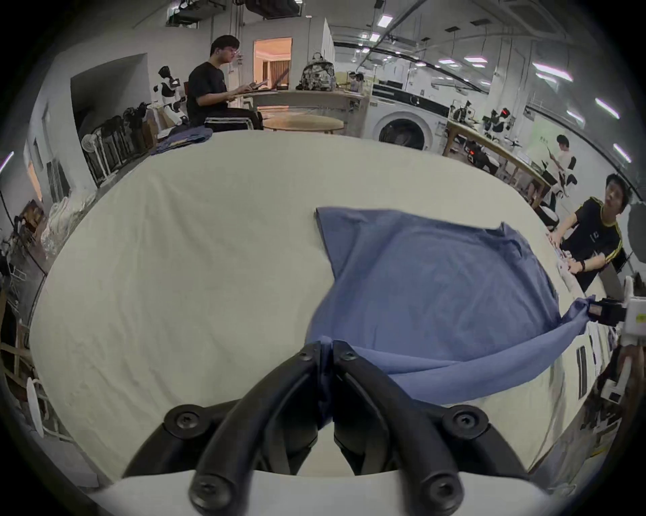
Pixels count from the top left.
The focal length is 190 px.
is the spot at pixel (379, 224) closer than 500 mm to the camera
A) Yes
B) No
A) Yes
How long would a straight line from the spot at pixel (379, 121) to the spot at pixel (198, 301) be?
A) 5515 mm
B) 2790 mm
C) 1412 mm
D) 714 mm
C) 1412 mm
Quick one: depth of the spot at pixel (378, 227)?
A) 208 mm
B) 316 mm
C) 479 mm
B) 316 mm
Depth estimate for the spot at pixel (348, 177), please.
A) 180 mm
B) 456 mm
C) 725 mm
D) 286 mm
B) 456 mm
Looking at this photo, would you say the spot at pixel (379, 121) is nearer to the camera than the spot at pixel (214, 386)?
A) No
B) Yes
A) No
Estimate the distance between the camera and the spot at pixel (198, 301).
A) 215 mm
B) 110 mm
A) 215 mm
What's the as-the-crow-flies distance from the spot at pixel (239, 393) to the spot at pixel (348, 177)?
A) 886 mm
B) 483 mm
C) 1624 mm
B) 483 mm
